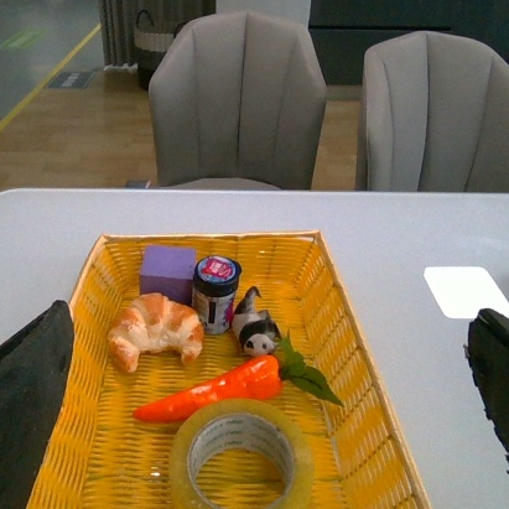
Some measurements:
L/R of the basket located at 107,460 w.r.t. gripper: left
the tape vertical offset from gripper line, end-effector frame (cm): 28.3 down
the tape depth along approach from fingertips (cm): 19.0
